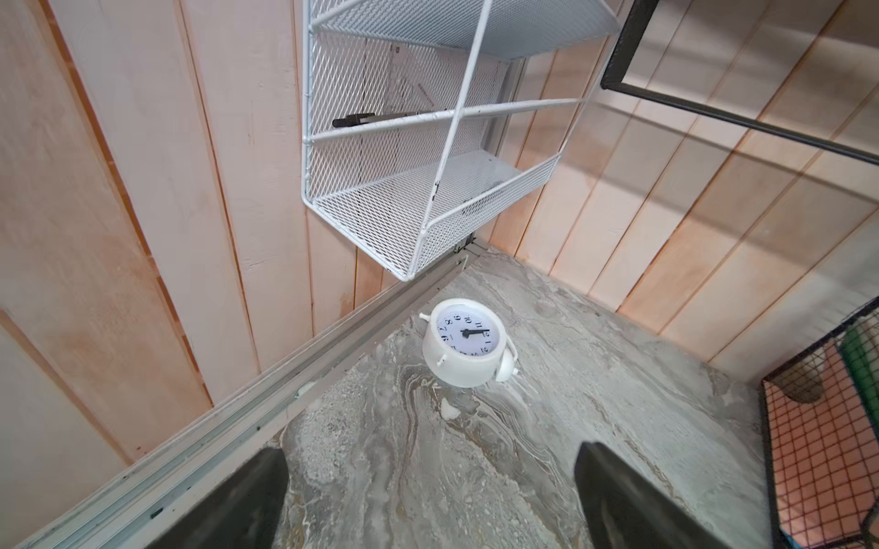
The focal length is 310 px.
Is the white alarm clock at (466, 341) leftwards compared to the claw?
Nope

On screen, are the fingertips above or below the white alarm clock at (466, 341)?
Below

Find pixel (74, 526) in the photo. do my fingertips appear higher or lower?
Higher

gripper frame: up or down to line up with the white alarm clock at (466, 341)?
Down

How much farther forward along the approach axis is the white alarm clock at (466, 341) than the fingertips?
About 7.8 in

